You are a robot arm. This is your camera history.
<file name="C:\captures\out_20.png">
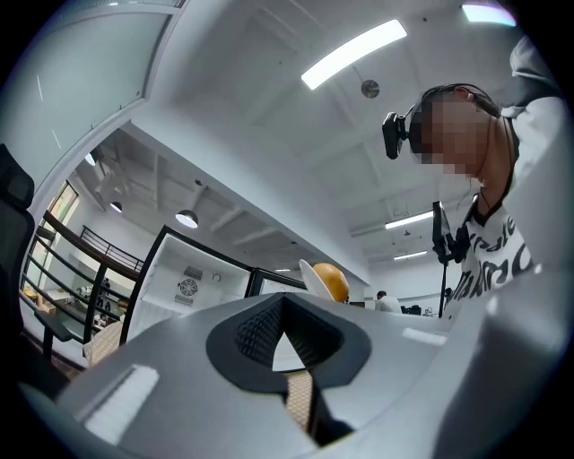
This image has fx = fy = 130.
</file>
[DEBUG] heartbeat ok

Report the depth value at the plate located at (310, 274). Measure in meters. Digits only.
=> 0.21
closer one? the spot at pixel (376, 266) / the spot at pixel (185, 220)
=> spot at pixel (185, 220)
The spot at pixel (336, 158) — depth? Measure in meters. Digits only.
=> 2.40
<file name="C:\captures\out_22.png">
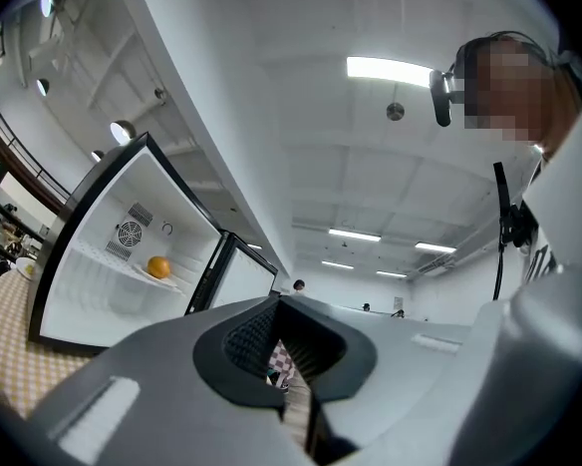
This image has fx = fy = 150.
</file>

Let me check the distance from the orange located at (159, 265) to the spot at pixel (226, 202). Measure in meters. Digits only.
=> 3.82
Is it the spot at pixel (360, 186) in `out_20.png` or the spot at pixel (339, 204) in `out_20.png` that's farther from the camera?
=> spot at pixel (339, 204) in `out_20.png`
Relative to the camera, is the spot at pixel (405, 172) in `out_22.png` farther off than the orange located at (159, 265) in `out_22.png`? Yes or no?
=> Yes.
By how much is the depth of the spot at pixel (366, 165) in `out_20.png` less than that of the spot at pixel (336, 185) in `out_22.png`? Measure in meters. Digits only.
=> 0.83
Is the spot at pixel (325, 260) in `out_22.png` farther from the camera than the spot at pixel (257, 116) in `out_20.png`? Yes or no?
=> Yes.
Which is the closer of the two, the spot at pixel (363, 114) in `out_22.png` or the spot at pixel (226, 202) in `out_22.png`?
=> spot at pixel (363, 114) in `out_22.png`
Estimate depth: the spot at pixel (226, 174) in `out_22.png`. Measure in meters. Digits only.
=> 1.51
